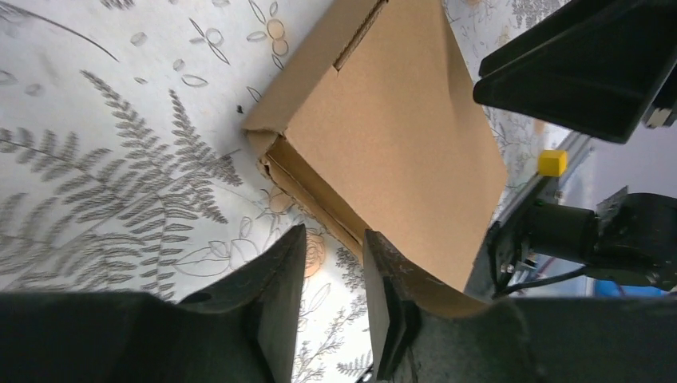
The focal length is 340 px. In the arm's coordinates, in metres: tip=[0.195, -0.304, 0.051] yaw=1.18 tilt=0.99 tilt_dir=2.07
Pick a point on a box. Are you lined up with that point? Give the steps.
Box: at (367, 129)
Spot straight below the gripper: (279, 221)
Error right in the picture ≈ 0.028 m
Error up in the picture ≈ 0.047 m
Picture right, in the arm's axes = (cos(yaw), sin(yaw)) = (cos(1.18), sin(1.18)) = (0.381, 0.925)
Picture up, in the arm's axes = (-sin(yaw), cos(yaw)) = (-0.925, 0.381)
Move = error right × picture right + error up × picture up = 0.028 × (0.381, 0.925) + 0.047 × (-0.925, 0.381) = (-0.033, 0.044) m
New position = tip + move = (0.195, -0.304) + (-0.033, 0.044) = (0.162, -0.260) m
Length of the move = √((-0.033)² + 0.044²) = 0.055 m
Lined up (within 0.02 m)? 0.055 ≥ 0.02, so no
